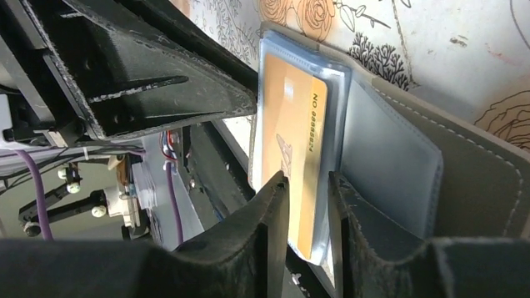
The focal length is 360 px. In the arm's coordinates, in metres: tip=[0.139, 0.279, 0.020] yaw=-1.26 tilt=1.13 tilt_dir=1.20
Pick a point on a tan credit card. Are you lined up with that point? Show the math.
Tan credit card: at (295, 92)
Going straight down, the gripper lands at: (311, 177)
Gap right in the picture: about -0.012 m
Gap up in the picture: about 0.033 m
Picture right, in the arm's axes = (cos(yaw), sin(yaw)) = (cos(-1.26), sin(-1.26)) = (0.306, -0.952)
Picture up, in the arm's axes = (-sin(yaw), cos(yaw)) = (0.952, 0.306)
Move = gap right * picture right + gap up * picture up = -0.012 * (0.306, -0.952) + 0.033 * (0.952, 0.306) = (0.028, 0.022) m
Goal = tip + move = (0.139, 0.279) + (0.028, 0.022) = (0.167, 0.301) m
Distance to move = sqrt(0.028^2 + 0.022^2) = 0.036 m
Lined up (within 0.02 m)? 0.036 >= 0.02, so no
